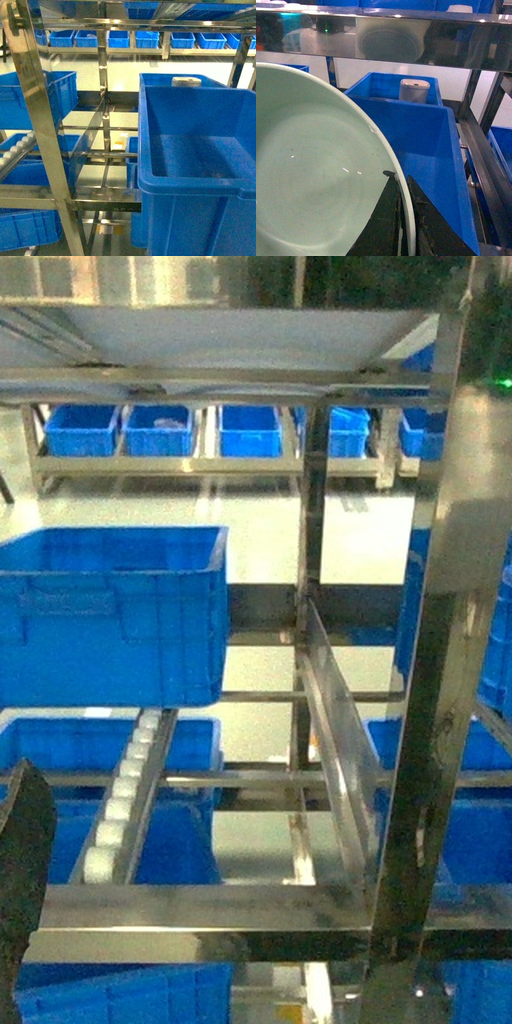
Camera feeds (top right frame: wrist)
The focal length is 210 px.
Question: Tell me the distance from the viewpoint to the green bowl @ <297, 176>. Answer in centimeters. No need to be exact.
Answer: 12 centimeters

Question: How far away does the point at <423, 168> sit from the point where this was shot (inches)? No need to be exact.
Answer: 25 inches

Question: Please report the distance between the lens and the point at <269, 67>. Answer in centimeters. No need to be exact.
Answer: 7 centimeters

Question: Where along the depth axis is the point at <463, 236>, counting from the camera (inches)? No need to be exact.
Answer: 10 inches

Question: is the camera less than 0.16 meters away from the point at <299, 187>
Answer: yes

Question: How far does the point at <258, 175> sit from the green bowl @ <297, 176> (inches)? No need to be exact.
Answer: 1 inch

